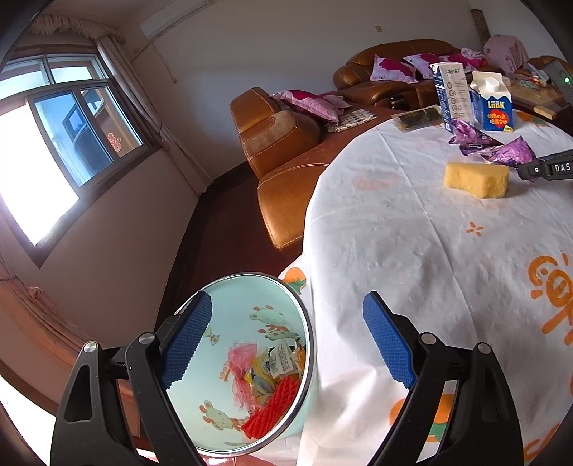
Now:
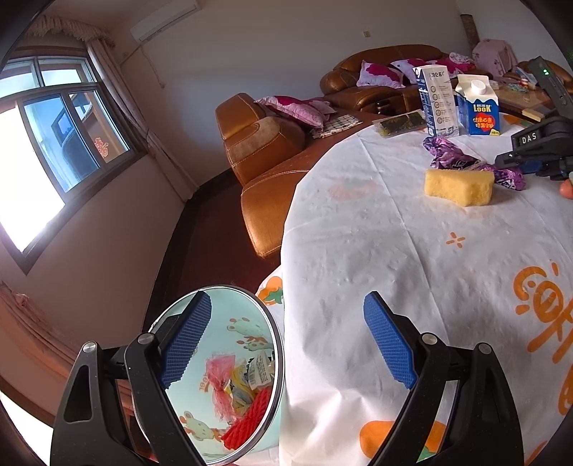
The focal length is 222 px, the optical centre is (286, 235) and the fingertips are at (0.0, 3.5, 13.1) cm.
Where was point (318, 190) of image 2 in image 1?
[342, 181]
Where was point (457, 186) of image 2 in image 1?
[476, 179]
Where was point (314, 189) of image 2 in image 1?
[338, 179]
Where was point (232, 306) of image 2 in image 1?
[256, 294]
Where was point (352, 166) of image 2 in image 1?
[374, 159]
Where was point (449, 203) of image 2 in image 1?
[468, 195]
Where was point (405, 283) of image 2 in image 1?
[430, 267]
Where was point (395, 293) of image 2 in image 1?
[421, 276]
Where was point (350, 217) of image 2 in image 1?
[376, 206]
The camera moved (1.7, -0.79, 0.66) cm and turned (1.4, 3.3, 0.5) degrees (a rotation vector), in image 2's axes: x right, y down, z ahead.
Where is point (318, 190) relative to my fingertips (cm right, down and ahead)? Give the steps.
Match in image 1: (342, 181)
Lens distortion: too large to triangulate
Estimated depth ≈ 29.7 cm
Right of the camera ≈ 4.4 cm
Down from the camera ≈ -6.2 cm
From the fingertips = (right, down, depth) − fingertips = (4.4, -6.2, 29.7) − (0.0, 3.5, 13.1) = (4.4, -9.7, 16.6) cm
Between the fingers? no
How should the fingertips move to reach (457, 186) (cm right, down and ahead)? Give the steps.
Match in image 1: (476, 179)
Lens distortion: too large to triangulate
Estimated depth ≈ 17.3 cm
Right of the camera ≈ 17.6 cm
Down from the camera ≈ -5.0 cm
From the fingertips = (right, down, depth) − fingertips = (17.6, -5.0, 17.3) − (0.0, 3.5, 13.1) = (17.6, -8.5, 4.2) cm
Between the fingers? no
